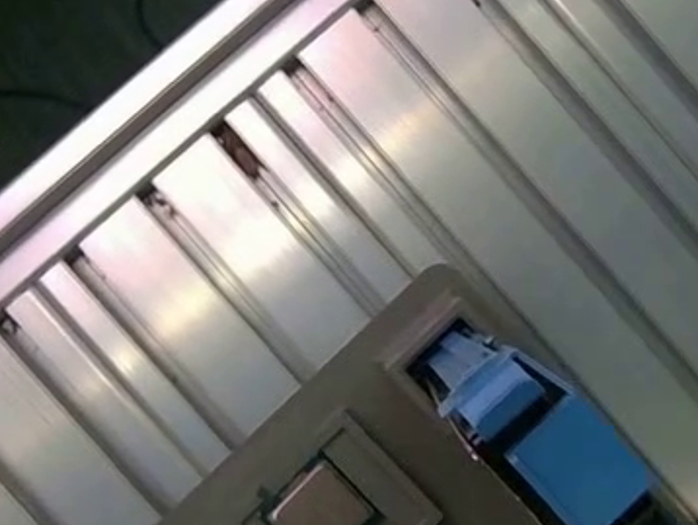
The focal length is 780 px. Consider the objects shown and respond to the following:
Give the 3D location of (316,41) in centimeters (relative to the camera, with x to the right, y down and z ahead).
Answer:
(-1.3, -9.2, 32.6)

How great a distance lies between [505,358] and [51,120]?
1.126m

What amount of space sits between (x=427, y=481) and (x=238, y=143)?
16.0 centimetres

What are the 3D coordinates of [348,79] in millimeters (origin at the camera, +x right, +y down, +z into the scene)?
(0, -77, 326)

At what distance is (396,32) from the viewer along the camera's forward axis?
33.0 centimetres

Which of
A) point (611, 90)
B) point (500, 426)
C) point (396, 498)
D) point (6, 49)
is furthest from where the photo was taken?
point (6, 49)

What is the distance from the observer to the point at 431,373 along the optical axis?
10.81 inches

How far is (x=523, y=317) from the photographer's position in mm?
322

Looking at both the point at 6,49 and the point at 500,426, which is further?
the point at 6,49

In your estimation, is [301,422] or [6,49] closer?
[301,422]

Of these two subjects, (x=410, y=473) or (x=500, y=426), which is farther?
(x=410, y=473)

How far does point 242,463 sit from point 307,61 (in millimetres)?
167

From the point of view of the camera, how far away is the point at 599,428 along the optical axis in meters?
0.161

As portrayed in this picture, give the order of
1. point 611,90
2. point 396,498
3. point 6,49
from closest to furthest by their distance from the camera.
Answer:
point 396,498, point 611,90, point 6,49

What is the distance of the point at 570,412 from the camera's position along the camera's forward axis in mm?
161

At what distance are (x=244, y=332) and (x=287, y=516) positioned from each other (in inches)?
2.98

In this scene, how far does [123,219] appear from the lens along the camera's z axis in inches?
12.83

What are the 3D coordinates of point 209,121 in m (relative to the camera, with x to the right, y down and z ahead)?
(-0.058, -0.059, 0.329)

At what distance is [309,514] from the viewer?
0.303 meters

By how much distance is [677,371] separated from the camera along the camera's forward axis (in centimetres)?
32.1

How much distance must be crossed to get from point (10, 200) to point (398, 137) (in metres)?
0.162

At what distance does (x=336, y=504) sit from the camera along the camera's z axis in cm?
30.5

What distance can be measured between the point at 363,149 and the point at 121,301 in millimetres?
119
